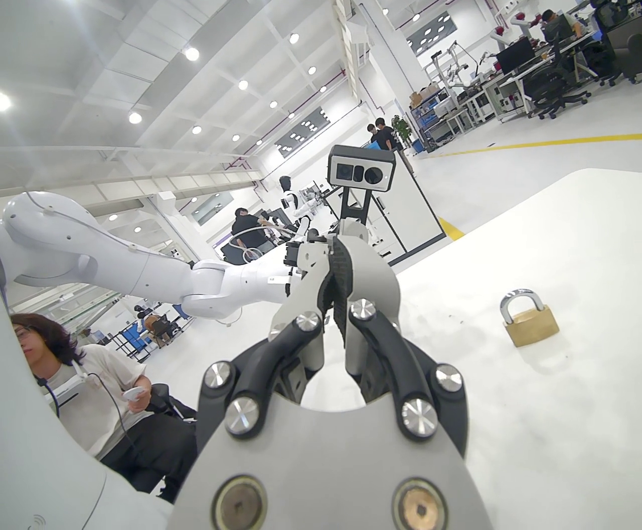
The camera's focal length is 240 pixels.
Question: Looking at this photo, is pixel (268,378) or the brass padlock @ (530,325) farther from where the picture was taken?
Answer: brass padlock @ (530,325)

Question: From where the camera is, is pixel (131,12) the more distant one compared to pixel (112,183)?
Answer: no

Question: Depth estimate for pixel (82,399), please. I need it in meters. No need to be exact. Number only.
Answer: 0.8

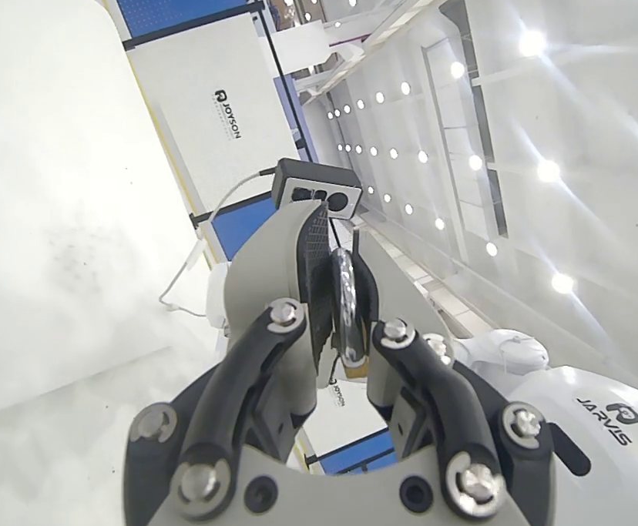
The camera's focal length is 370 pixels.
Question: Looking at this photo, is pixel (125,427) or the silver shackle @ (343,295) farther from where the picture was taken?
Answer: pixel (125,427)

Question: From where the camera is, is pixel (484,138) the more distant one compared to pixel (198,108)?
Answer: yes

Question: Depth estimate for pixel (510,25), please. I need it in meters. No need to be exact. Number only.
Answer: 3.8

